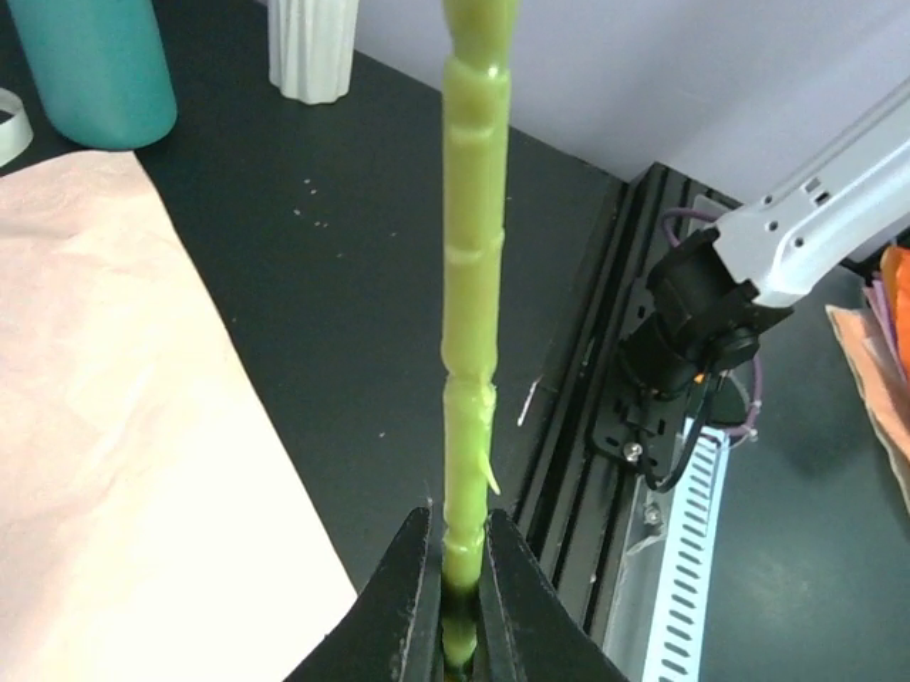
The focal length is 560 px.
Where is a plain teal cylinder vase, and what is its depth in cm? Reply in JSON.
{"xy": [93, 50], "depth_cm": 39.7}
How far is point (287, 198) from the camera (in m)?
0.49
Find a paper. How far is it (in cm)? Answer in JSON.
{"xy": [168, 554], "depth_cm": 32.3}
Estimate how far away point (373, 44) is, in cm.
69.4
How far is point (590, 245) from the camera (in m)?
0.57
